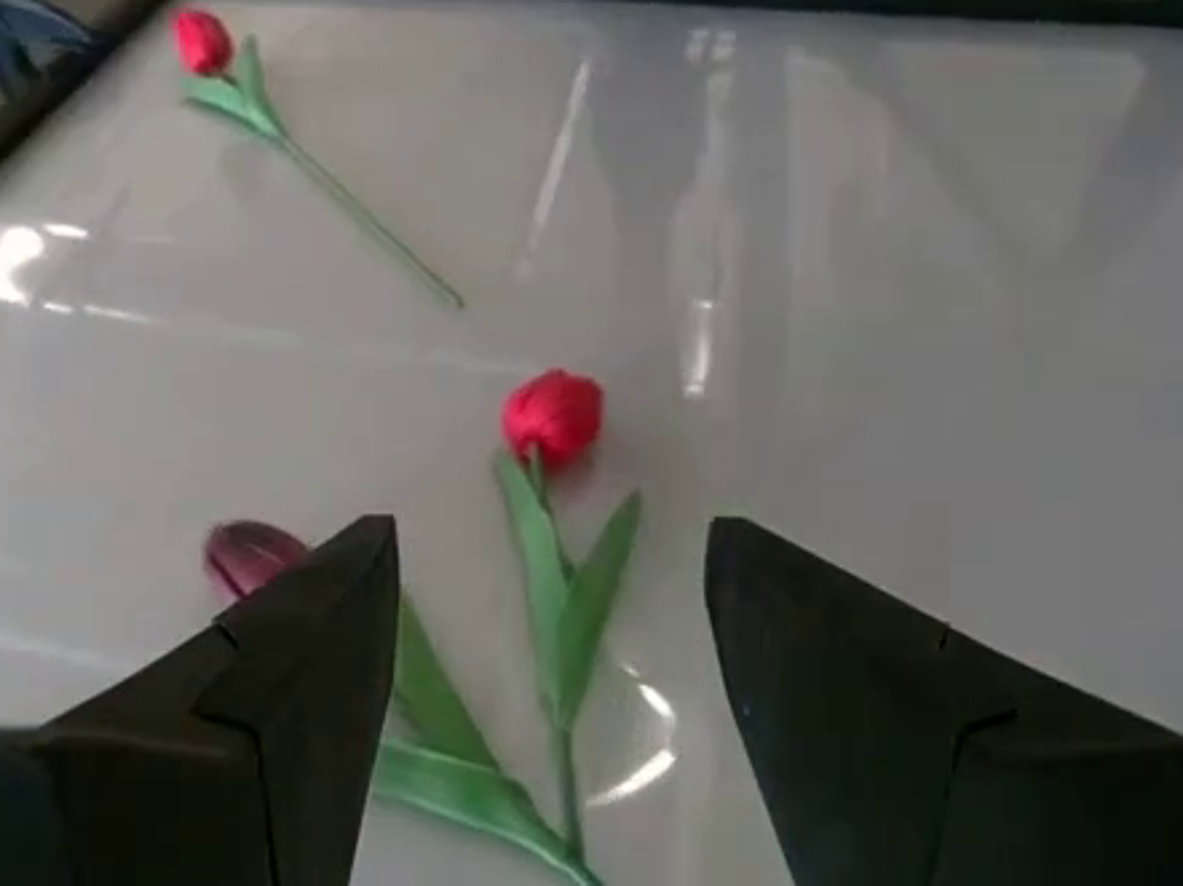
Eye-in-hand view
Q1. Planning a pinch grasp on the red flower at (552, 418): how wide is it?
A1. 4.3 cm

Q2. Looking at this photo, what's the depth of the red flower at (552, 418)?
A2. 34.0 cm

